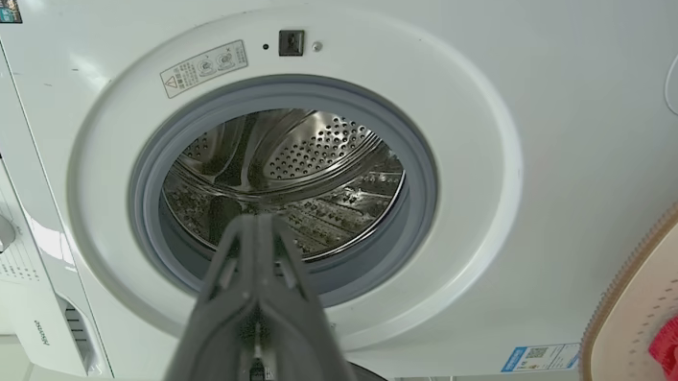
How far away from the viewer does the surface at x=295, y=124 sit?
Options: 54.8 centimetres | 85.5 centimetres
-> 85.5 centimetres
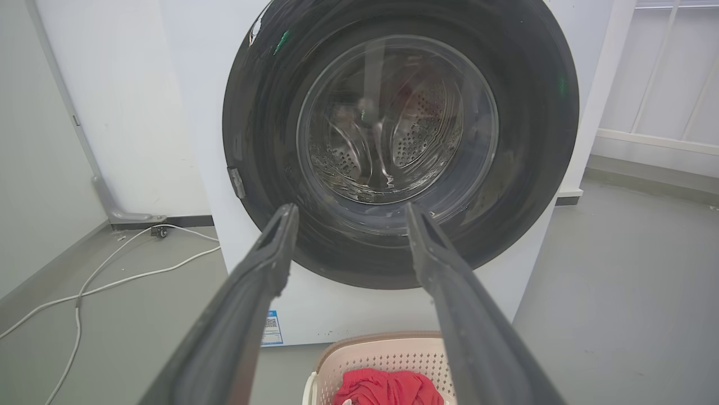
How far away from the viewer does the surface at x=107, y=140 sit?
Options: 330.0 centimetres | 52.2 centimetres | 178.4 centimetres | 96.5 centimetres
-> 96.5 centimetres
